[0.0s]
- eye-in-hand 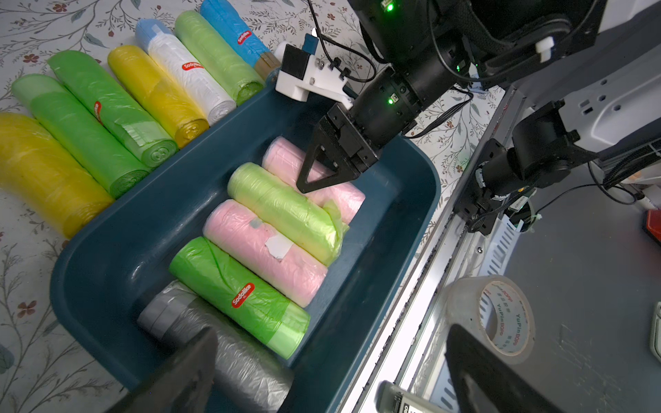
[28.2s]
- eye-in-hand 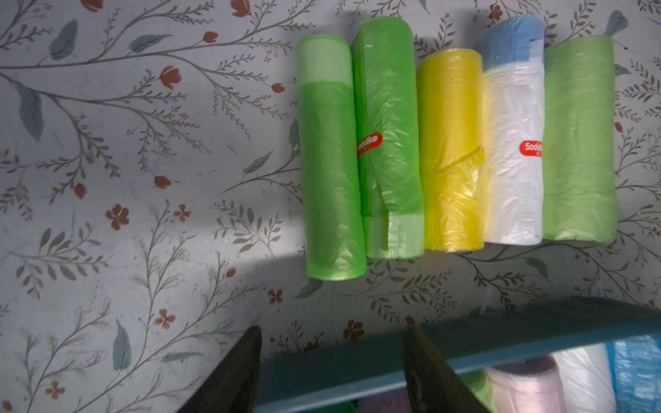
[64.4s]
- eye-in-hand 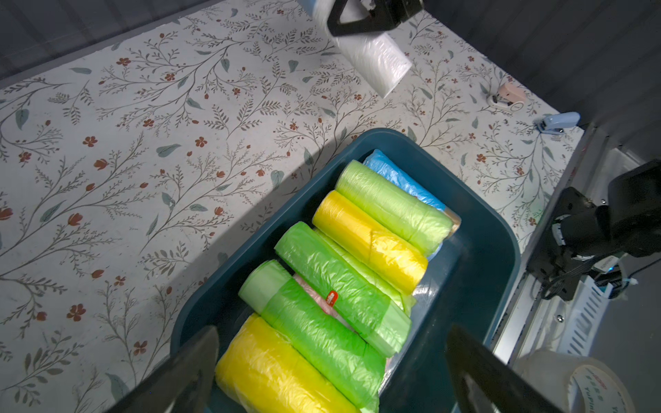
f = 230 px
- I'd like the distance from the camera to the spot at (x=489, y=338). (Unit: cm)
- Measured from the camera, the spot at (x=489, y=338) is 24.1 centimetres away.
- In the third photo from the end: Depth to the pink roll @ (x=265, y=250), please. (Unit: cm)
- Relative to the camera, the pink roll @ (x=265, y=250) sits at a depth of 22.8 centimetres.
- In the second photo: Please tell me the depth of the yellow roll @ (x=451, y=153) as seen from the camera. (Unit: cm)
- The distance between the lens and the yellow roll @ (x=451, y=153) is 15.1 centimetres.
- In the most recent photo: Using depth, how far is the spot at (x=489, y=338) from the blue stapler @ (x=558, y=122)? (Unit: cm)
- Going straight from the spot at (x=489, y=338) to the blue stapler @ (x=558, y=122) covers 44.9 centimetres.
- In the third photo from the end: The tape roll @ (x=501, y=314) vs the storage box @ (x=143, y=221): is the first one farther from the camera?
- yes
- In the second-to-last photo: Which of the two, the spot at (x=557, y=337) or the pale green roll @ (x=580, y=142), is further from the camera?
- In terms of distance to the camera, between the spot at (x=557, y=337) and the pale green roll @ (x=580, y=142) the larger belongs to the pale green roll @ (x=580, y=142).
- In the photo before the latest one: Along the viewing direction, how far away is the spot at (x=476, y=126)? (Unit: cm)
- Seen from the camera, the spot at (x=476, y=126) lies at a depth of 15.4 centimetres.
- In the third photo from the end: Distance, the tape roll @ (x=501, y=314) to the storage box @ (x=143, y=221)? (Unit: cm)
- From the tape roll @ (x=501, y=314) to the storage box @ (x=143, y=221) it is 46.1 centimetres.
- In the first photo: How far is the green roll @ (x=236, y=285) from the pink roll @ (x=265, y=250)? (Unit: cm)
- Going straight from the green roll @ (x=236, y=285) to the pink roll @ (x=265, y=250) covers 4.2 centimetres.
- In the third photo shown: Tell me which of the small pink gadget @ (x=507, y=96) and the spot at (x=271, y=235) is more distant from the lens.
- When the small pink gadget @ (x=507, y=96) and the spot at (x=271, y=235) are compared by camera distance, the farther is the small pink gadget @ (x=507, y=96).
